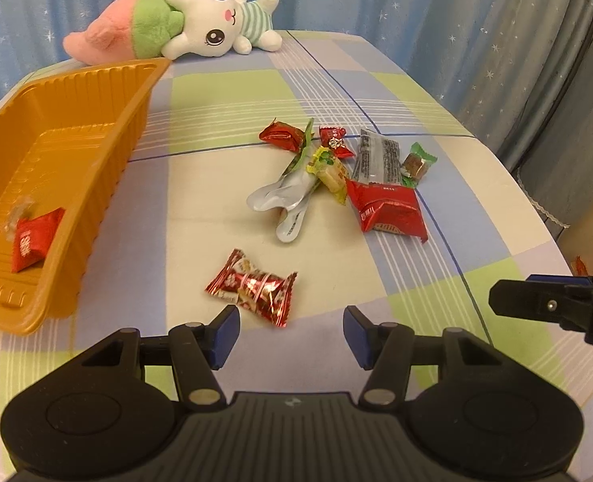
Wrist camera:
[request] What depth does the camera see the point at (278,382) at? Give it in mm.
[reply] 156 mm.
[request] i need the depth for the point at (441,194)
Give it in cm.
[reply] 26.1 cm.
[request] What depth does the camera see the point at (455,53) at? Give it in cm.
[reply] 61.2 cm.
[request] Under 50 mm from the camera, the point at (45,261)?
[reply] No.
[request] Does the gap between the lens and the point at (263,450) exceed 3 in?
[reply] No.
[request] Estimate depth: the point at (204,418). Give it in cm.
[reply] 5.3 cm.
